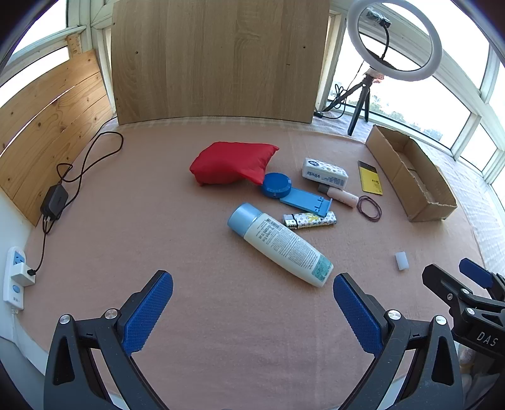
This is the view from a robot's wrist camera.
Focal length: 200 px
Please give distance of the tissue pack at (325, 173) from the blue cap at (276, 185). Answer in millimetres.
About 90 mm apart.
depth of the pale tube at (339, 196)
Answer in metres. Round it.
Roughly 0.32 m from the viewpoint.
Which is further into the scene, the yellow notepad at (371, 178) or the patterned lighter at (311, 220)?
I think the yellow notepad.
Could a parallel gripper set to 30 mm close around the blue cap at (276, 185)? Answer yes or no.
no
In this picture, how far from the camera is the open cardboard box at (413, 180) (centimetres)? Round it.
It's roughly 30 cm from the lens.
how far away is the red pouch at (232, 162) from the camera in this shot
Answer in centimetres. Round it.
About 29 cm.
